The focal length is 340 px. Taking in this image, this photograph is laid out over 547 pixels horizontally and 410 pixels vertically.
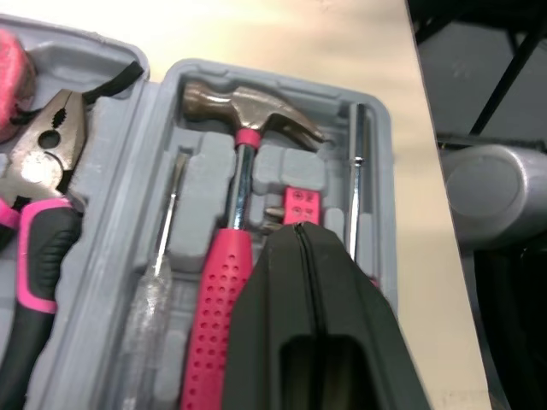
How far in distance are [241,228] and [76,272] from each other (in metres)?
0.068

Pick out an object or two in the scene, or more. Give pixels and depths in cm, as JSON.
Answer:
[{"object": "pliers", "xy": [43, 196], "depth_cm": 13.8}, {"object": "hammer", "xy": [244, 171], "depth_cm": 15.7}]

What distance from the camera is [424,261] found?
0.535 ft

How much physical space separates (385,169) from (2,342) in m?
0.176

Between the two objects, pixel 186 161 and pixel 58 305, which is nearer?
pixel 58 305

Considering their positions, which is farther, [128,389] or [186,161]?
[186,161]

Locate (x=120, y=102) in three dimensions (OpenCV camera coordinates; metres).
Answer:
(-0.075, -0.050, 0.162)

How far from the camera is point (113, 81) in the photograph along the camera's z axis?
0.527ft

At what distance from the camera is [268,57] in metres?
0.197

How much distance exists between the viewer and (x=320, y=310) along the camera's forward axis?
60 mm

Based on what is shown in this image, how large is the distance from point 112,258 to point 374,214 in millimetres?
115

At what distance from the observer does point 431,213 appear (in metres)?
0.172

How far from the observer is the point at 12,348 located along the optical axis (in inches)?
4.71

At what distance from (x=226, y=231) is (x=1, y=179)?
0.326ft

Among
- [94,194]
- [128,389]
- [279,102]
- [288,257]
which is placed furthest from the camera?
[279,102]

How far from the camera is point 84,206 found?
0.140 m

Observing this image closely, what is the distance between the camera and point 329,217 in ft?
0.499

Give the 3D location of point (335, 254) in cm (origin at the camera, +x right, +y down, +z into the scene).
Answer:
(1.3, 1.1, 7.2)
